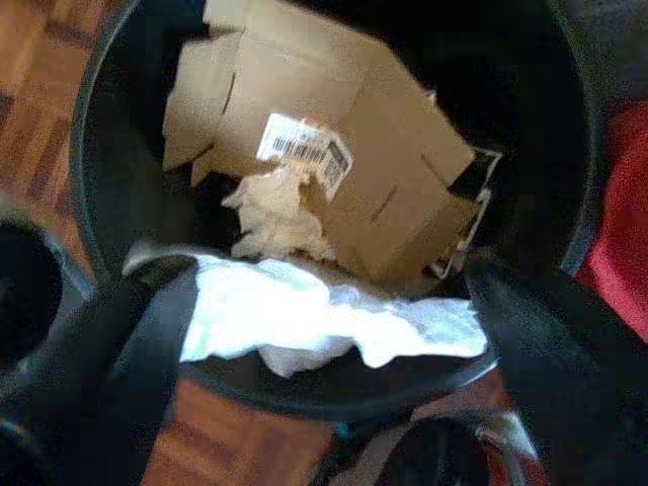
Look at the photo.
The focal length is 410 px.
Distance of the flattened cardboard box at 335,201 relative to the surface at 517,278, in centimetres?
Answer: They're about 27.9 cm apart.
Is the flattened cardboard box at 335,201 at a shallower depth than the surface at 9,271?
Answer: Nope.
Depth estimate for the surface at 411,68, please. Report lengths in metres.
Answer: I'd estimate 0.312 m.
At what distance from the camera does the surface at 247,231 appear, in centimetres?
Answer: Roughly 37.5 cm from the viewpoint.
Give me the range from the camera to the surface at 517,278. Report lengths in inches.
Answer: 3.1 in.
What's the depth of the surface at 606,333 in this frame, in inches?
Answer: Around 2.5 in.
